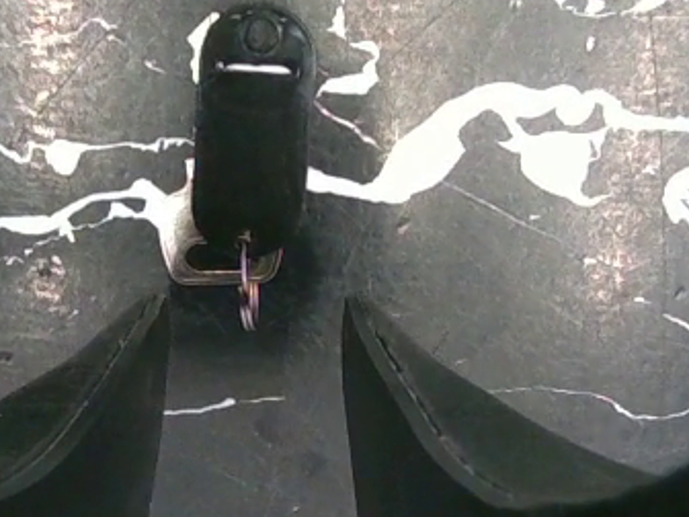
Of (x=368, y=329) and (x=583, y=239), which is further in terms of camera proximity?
(x=583, y=239)

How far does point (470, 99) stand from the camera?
0.16m

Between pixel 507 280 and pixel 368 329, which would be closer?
pixel 368 329

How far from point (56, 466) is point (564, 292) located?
12.5 centimetres

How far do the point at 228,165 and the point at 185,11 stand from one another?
0.099 feet

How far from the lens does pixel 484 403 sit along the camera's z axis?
0.10m

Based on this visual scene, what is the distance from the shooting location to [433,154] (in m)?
0.16

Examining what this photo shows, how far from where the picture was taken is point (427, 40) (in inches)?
6.05

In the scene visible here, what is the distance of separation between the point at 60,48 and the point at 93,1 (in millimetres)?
11

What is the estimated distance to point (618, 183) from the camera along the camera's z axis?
0.547ft

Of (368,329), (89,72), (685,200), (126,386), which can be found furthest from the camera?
(685,200)

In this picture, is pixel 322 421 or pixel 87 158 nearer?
pixel 87 158

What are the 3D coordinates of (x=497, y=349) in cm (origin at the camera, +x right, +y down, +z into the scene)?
(3.2, 1.9, 17.5)

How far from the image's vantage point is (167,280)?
163mm

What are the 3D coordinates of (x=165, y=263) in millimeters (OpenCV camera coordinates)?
(-37, 1, 162)

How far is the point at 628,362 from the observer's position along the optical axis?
179 mm

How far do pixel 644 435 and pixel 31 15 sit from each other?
15.6 cm

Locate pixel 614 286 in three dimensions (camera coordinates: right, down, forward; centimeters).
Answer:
(5.5, 0.5, 17.4)

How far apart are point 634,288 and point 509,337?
0.03 m

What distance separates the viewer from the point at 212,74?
5.80 inches

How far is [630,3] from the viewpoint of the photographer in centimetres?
15.6

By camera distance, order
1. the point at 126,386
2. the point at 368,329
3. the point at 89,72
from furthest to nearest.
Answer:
the point at 89,72, the point at 368,329, the point at 126,386
